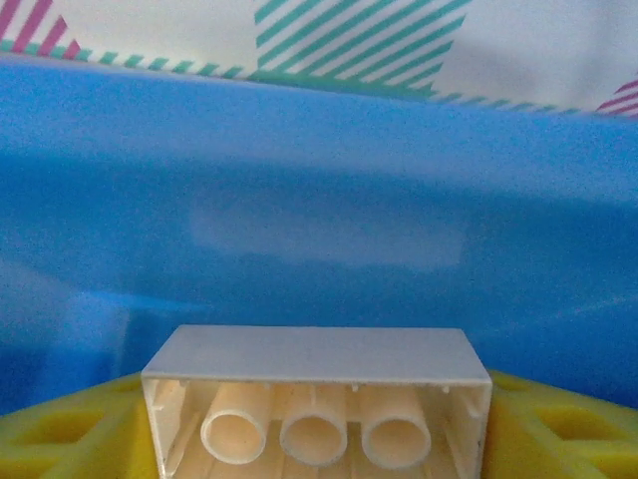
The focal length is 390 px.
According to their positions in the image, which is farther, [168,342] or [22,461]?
[168,342]

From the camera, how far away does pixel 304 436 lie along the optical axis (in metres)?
0.08

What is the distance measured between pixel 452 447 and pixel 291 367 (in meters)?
0.04

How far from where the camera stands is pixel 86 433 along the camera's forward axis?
6.8 centimetres

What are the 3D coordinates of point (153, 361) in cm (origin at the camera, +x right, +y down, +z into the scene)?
(-3.2, 2.4, 7.8)

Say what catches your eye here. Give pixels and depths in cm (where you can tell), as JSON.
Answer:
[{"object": "tray", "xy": [319, 200]}, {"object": "cream lego", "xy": [315, 351], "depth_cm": 8.3}]

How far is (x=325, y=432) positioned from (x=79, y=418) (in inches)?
1.83

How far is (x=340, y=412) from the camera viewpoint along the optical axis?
3.07 inches

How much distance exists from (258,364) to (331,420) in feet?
0.06

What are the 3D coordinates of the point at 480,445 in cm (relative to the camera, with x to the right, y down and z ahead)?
(3.3, 4.0, 7.6)

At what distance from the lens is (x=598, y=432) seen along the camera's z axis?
6.6 cm

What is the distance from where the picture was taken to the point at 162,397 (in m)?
0.08

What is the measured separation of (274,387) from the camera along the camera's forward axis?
8.6cm

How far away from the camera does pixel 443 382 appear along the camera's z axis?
2.91 inches

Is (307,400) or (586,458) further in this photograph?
(307,400)

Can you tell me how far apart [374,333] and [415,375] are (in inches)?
0.64

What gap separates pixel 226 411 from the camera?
7.6 cm
